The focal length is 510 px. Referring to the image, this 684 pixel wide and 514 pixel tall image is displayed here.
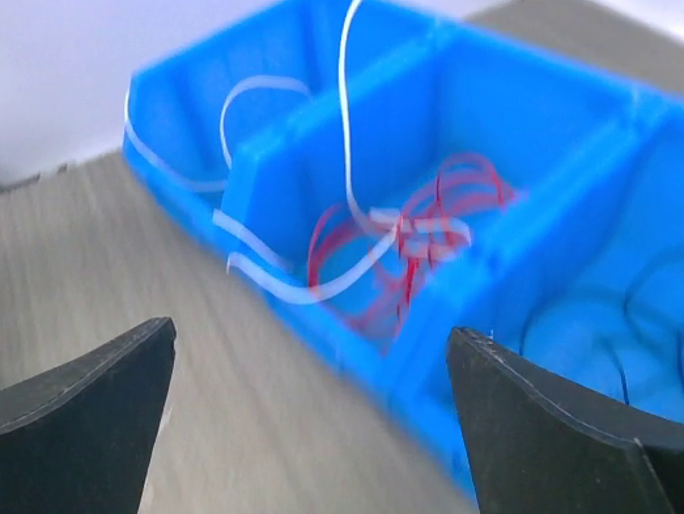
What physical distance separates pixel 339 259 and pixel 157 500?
205mm

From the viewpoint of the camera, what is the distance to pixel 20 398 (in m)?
0.084

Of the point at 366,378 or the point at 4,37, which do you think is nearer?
the point at 366,378

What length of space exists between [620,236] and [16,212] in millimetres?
514

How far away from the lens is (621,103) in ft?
1.055

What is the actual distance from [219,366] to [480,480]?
0.255 metres

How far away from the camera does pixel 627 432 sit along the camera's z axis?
0.243 ft

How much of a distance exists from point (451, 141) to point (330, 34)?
155 millimetres

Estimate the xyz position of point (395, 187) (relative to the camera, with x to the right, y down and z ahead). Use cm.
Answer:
(4.4, -5.7, 42.7)

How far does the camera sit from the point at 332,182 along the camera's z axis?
36.8 cm

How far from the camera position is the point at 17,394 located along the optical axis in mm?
87

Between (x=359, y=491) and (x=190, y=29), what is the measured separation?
48.7 cm

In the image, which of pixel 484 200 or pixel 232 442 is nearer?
pixel 232 442

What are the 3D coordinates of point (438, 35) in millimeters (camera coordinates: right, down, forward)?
(70, -160, 380)

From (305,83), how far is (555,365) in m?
0.343

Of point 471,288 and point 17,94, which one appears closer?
point 471,288

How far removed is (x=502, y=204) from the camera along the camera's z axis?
16.34 inches

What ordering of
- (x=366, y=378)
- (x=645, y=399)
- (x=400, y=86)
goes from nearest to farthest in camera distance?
(x=366, y=378)
(x=645, y=399)
(x=400, y=86)

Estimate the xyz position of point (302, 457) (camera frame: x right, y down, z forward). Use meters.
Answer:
(-0.024, 0.120, 0.301)

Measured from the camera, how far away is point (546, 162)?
39.0 cm

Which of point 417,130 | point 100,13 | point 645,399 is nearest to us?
point 645,399

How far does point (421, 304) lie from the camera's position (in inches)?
9.51

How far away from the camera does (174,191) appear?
1.263 ft
